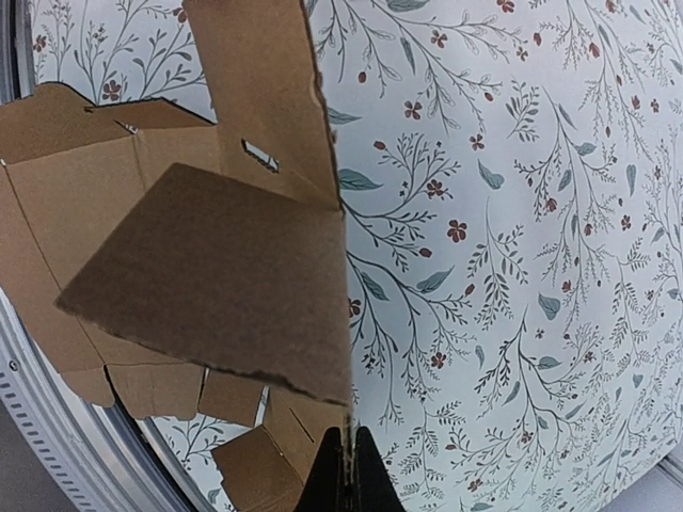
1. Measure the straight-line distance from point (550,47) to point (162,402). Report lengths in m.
0.433 m
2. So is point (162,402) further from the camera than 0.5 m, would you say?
Nope
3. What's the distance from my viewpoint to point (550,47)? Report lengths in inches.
9.6 in
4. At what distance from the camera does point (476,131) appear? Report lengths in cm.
24.9 cm
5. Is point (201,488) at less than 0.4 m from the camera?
Yep
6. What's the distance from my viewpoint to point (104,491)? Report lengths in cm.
25.8 cm
